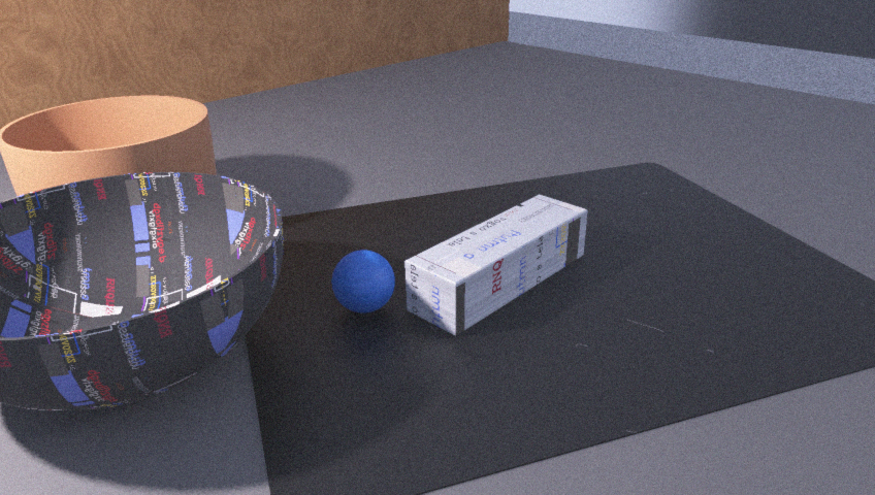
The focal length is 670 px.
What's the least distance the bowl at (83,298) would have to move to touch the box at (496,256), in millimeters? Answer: 80 mm
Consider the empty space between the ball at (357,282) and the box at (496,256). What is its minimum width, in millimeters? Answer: 8 mm
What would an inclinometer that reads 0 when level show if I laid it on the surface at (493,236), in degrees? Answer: 0°
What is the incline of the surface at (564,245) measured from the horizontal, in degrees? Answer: 90°
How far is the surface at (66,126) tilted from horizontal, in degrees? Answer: 89°
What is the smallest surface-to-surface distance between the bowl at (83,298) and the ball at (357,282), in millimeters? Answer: 39 mm
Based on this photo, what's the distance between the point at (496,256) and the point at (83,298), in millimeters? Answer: 286 mm
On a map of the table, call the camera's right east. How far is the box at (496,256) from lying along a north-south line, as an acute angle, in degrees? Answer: 44°
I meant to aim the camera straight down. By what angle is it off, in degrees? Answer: 63°
